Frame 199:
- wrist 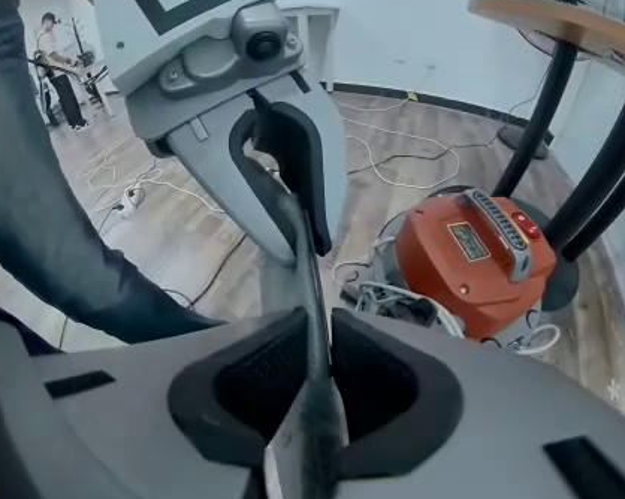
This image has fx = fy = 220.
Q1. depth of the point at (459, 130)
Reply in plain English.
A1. 126.2cm from the camera.

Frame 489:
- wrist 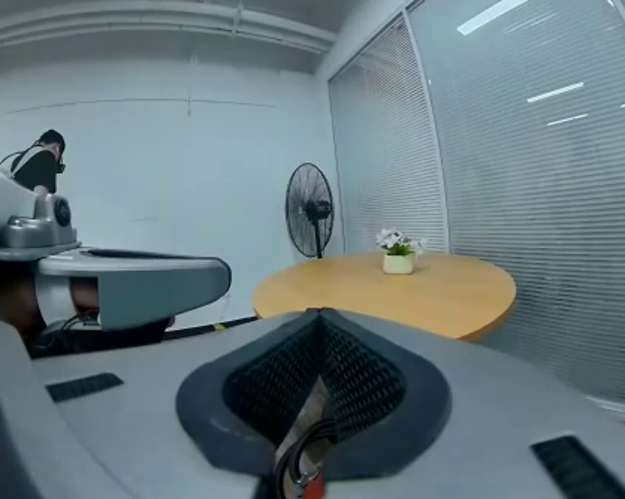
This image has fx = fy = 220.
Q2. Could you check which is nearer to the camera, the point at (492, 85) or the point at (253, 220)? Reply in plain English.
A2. The nearer one is the point at (492, 85).

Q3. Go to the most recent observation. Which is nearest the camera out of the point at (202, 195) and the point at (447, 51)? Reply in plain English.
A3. I'd say the point at (447, 51).

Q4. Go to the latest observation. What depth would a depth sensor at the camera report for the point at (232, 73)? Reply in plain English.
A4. Estimated at 169.3cm.

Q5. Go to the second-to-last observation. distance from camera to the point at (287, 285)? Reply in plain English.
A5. The camera is 12.8cm from the point at (287, 285).

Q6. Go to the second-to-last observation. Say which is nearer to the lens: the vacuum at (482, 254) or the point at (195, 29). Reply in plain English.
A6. Pretty sure it's the point at (195, 29).

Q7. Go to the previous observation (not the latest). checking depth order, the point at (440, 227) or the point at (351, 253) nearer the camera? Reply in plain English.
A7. The point at (440, 227), by the look of it.

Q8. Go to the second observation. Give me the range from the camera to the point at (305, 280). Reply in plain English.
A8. Maybe 97.3cm.

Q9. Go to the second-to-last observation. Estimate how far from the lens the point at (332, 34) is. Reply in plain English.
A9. It's 133.7cm away.

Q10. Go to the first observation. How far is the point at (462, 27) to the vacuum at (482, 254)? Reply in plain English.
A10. ~190.5cm

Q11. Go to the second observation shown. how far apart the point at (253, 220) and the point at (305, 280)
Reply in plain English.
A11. About 122.0cm.

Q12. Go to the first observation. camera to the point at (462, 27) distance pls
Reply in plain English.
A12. Somewhere near 92.6cm.

